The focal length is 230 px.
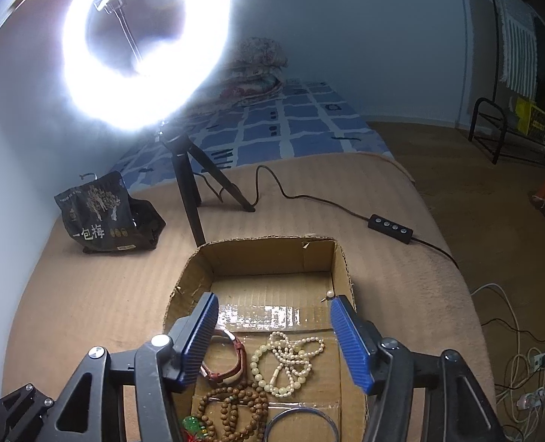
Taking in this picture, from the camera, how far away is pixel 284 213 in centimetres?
38.0

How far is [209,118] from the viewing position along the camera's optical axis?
0.911 meters

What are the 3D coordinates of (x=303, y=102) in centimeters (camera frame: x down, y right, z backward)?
(-51.5, 13.2, -89.8)

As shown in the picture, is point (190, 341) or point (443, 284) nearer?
point (190, 341)

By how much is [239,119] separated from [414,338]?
870mm

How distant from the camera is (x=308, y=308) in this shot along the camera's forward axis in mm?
246

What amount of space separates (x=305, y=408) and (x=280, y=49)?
1153 millimetres

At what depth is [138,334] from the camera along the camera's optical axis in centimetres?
25.0

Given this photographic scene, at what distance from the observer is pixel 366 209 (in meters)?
0.358

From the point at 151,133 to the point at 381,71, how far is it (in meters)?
1.473

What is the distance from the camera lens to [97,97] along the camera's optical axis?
212mm

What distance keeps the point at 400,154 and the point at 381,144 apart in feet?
2.446

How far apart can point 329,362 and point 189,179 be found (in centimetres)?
29.1

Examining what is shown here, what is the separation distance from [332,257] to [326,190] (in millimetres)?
180

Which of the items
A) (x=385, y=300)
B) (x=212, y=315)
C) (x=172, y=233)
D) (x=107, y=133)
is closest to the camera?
(x=212, y=315)

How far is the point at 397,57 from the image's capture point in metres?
1.090

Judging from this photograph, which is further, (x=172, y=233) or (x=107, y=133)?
(x=107, y=133)

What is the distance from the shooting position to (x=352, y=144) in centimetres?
54.7

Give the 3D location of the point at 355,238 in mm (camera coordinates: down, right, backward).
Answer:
(24, 119, -316)

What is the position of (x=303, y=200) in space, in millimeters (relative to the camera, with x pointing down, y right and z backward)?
(-35, 54, -396)

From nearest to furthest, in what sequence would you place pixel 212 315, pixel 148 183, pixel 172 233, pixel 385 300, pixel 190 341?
pixel 190 341 → pixel 212 315 → pixel 385 300 → pixel 172 233 → pixel 148 183

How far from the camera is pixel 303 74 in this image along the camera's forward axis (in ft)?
4.170

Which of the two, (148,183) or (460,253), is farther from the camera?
(460,253)
